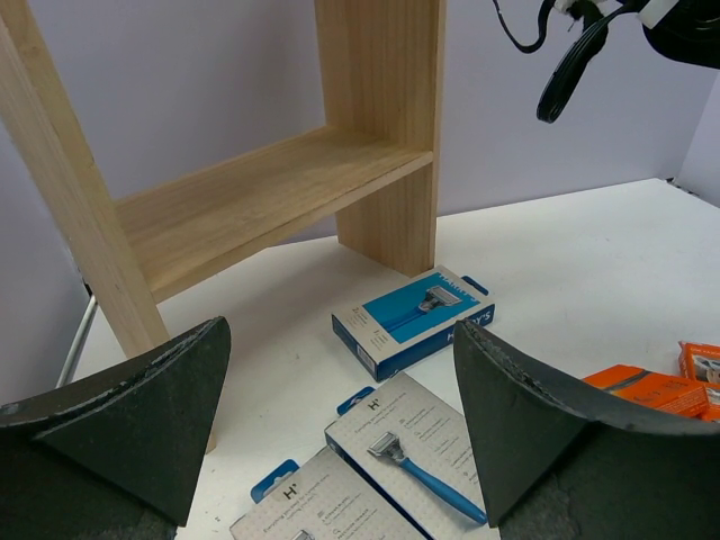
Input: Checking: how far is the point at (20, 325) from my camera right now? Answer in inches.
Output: 21.9 inches.
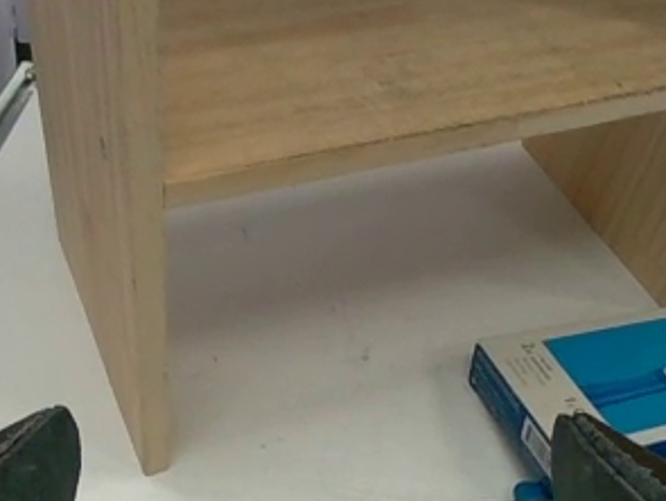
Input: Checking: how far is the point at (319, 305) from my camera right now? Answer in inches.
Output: 23.6 inches.
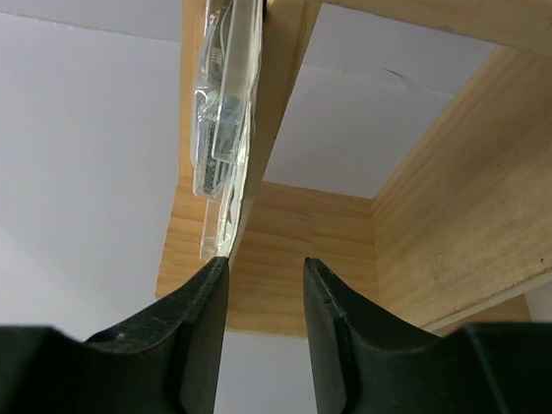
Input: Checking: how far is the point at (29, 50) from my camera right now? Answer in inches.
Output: 23.1 inches.
